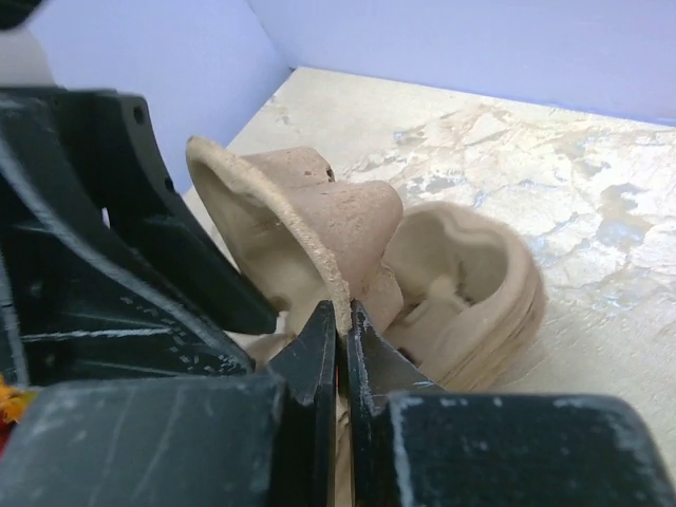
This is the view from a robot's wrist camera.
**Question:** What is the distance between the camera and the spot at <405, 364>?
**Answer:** ~9.0 cm.

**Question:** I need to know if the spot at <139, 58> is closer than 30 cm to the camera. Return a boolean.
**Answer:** False

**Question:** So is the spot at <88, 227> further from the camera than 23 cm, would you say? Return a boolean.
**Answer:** False

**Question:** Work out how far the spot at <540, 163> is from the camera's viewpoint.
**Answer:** ~29.5 cm.

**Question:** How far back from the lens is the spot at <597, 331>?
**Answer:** ~22.6 cm.

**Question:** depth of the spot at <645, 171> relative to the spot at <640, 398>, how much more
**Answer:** ~5.6 cm.

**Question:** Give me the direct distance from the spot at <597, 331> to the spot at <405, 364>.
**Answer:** ~18.5 cm.

